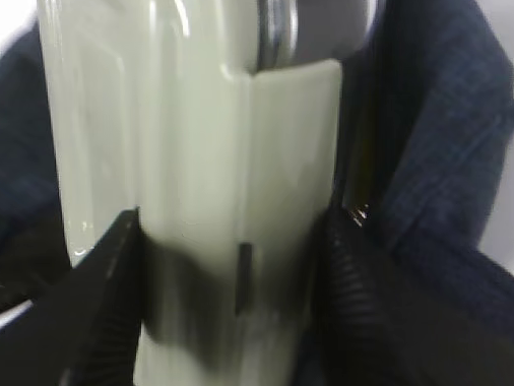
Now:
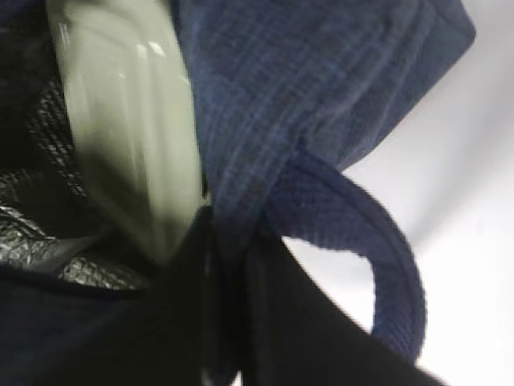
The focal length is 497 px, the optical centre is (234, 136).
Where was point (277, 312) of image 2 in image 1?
on the gripper
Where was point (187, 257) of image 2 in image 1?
on the gripper
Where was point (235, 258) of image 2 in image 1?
on the gripper
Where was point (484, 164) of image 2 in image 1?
out of view
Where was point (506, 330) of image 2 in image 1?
out of view
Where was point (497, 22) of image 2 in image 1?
out of view
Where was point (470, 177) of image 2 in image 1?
out of view
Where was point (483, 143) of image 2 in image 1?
out of view
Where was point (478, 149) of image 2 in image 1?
out of view
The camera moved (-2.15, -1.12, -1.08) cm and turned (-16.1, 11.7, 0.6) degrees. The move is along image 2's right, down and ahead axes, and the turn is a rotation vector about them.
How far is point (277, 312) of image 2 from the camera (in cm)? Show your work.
Same point in image 1: it moves with the camera, so can't triangulate
Estimated depth ≈ 7.5 cm
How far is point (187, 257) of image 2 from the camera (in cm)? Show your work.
Same point in image 1: it moves with the camera, so can't triangulate
Estimated depth ≈ 9.2 cm
